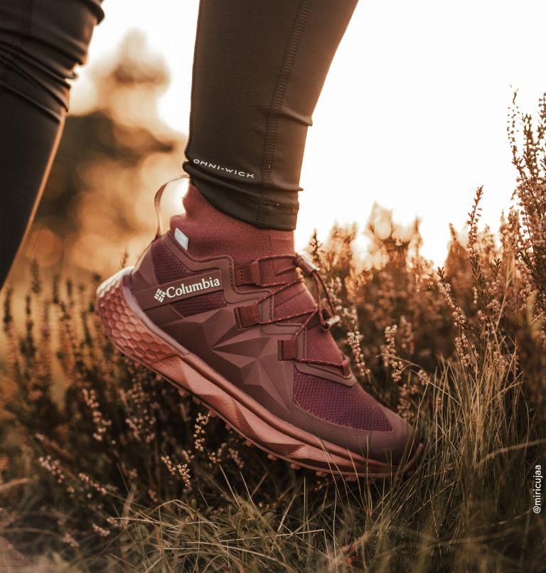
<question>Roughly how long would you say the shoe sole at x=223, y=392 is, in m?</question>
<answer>0.262 m</answer>
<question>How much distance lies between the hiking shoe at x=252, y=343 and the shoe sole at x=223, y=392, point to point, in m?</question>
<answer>0.044 m</answer>
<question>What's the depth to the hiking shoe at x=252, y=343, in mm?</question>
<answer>641 mm</answer>
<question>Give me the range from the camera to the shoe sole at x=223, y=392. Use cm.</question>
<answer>63.6 cm</answer>
